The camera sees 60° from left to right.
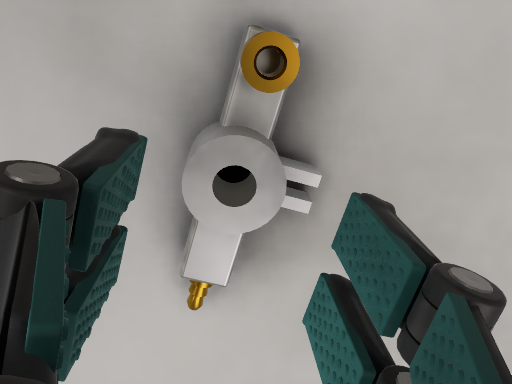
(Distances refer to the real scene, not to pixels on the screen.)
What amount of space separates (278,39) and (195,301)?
120 mm

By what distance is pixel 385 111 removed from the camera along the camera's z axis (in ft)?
0.628

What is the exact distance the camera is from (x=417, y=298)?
0.099 meters

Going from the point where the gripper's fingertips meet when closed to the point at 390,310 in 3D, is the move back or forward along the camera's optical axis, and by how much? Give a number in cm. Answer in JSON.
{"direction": "back", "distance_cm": 2.7}

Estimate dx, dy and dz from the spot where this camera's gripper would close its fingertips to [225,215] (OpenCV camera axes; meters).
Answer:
(-0.005, -0.010, 0.044)

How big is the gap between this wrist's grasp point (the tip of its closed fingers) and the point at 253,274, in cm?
9.1

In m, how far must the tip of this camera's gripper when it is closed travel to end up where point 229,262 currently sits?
0.062

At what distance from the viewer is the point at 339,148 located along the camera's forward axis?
196 mm

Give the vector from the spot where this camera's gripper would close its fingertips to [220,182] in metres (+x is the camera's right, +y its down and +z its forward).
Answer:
(-0.009, -0.024, 0.063)

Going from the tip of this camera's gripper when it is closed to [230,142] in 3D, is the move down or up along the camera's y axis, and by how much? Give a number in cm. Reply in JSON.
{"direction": "up", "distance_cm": 3.8}

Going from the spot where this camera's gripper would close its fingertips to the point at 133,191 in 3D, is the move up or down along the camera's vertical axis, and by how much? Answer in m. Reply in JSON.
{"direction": "up", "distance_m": 0.020}

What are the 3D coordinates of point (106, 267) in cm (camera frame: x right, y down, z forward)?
(-4.0, 2.0, 11.9)

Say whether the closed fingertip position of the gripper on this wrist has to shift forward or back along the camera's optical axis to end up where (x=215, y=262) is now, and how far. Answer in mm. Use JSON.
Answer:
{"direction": "forward", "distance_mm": 60}

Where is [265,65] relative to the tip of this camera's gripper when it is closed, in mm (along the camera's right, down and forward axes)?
(10, -68, 42)

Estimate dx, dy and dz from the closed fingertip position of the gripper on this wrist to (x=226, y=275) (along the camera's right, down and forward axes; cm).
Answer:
(-0.6, 1.7, 6.3)

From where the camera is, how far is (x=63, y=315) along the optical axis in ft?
0.167

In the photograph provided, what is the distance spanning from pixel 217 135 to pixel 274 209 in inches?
1.43

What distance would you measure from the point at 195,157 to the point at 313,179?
53 mm

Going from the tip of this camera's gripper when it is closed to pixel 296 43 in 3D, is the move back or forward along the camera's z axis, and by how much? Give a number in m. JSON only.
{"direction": "forward", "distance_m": 0.039}

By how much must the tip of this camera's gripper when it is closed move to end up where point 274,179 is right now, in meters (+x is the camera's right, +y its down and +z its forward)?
(0.014, -0.024, 0.040)
